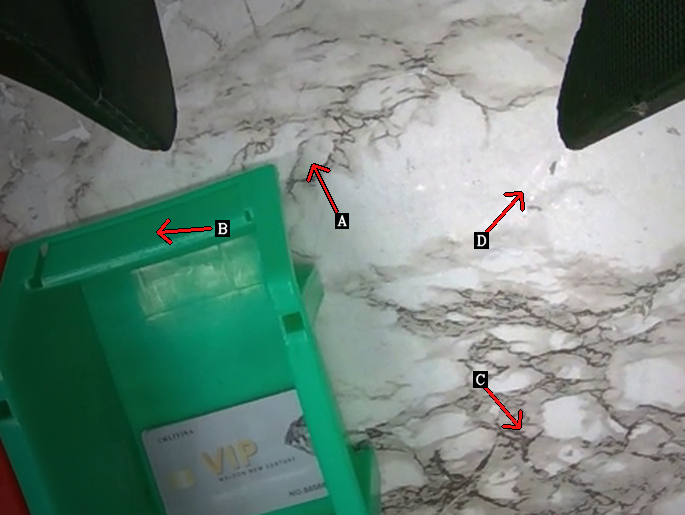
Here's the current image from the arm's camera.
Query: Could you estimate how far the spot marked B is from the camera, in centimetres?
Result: The spot marked B sits about 26.6 cm away.
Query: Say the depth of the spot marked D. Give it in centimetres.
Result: 30.0 cm from the camera.
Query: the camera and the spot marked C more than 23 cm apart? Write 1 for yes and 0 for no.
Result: 1
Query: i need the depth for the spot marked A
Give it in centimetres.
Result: 30.1 cm from the camera.
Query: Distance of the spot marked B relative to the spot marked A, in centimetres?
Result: About 7.8 cm, straight-line.
